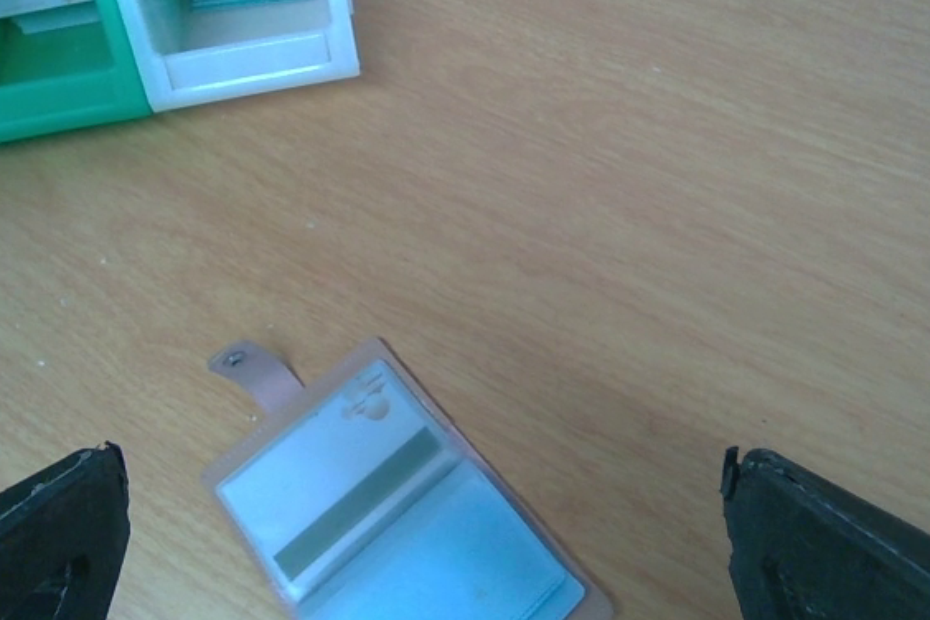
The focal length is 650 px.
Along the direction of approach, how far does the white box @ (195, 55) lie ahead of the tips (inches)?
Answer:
11.6 inches
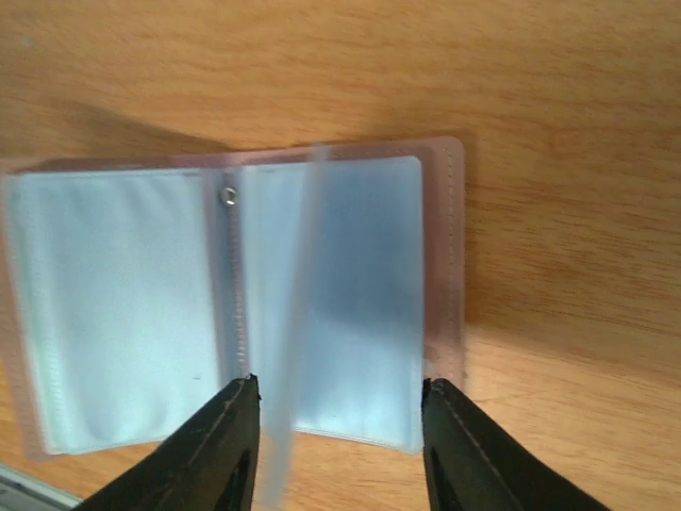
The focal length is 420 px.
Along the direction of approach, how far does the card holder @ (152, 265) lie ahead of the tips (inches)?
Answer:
1.9 inches
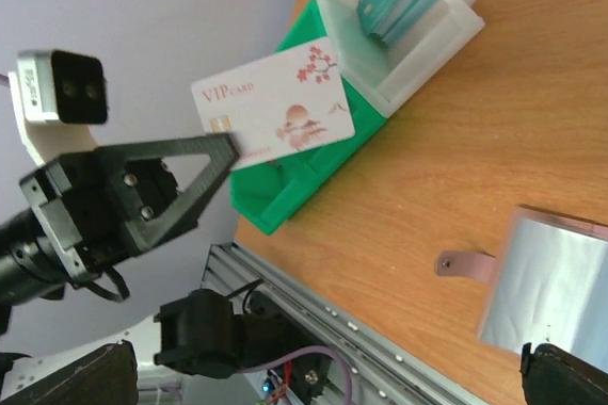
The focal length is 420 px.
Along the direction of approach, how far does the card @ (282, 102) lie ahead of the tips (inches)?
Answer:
6.5 inches
